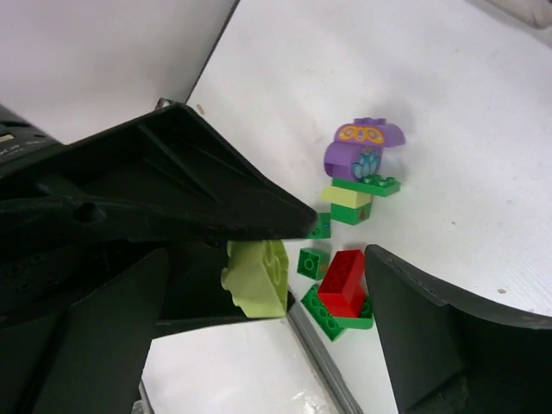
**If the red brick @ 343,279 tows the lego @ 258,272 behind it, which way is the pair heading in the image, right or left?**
right

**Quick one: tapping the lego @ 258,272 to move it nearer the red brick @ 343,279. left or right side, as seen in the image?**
left

